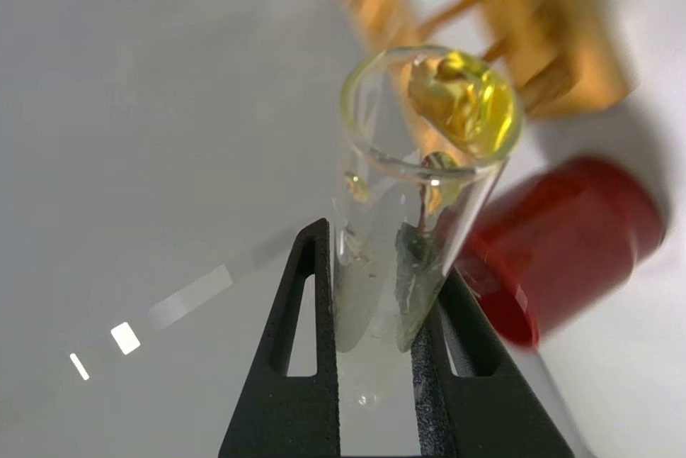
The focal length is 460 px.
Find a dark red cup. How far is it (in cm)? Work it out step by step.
Location: (561, 238)
Opposite edges: (517, 186), (598, 298)
Apparent span = √((598 − 517)² + (298 − 186)²) = 138 px
Actual span ≈ 7.1 cm
Depth = focal length × actual span / apparent span = 460 × 7.1 / 138 = 23.7 cm
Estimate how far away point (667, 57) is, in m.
0.184
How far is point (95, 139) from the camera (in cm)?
37.4
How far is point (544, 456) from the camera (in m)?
0.066
